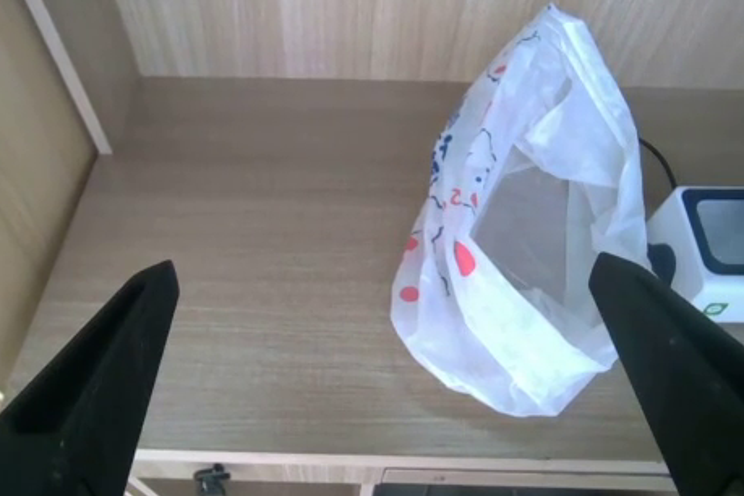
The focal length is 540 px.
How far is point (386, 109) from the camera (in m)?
0.620
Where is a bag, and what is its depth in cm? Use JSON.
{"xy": [532, 206], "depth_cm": 53.5}
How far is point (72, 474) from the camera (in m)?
0.080
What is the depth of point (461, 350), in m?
0.399
